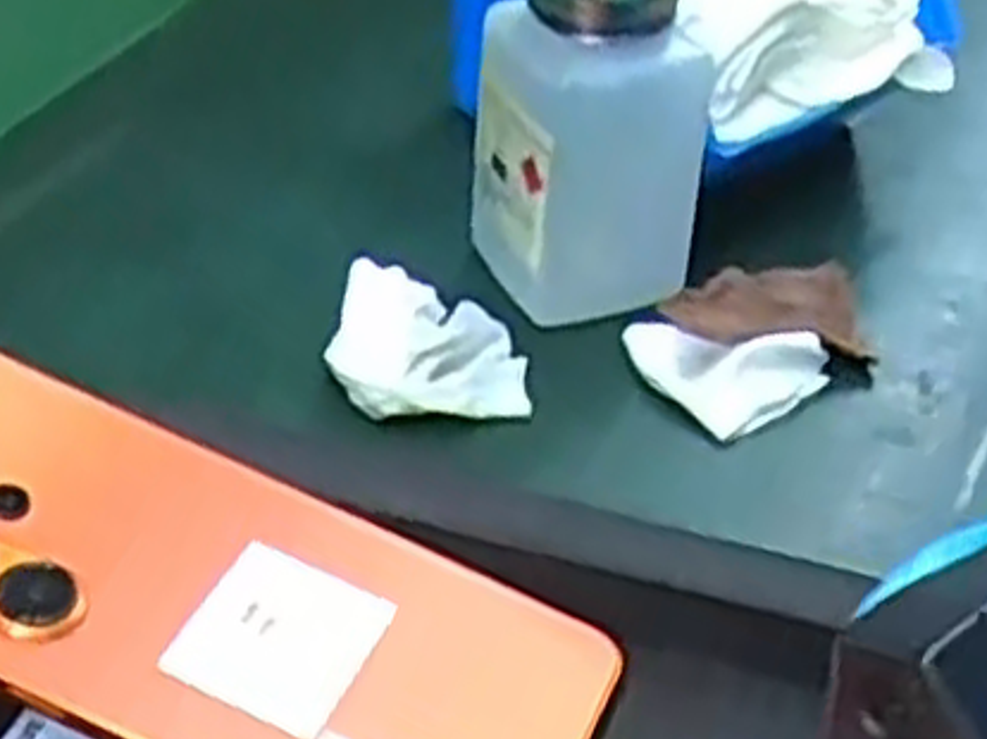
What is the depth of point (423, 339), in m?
0.429
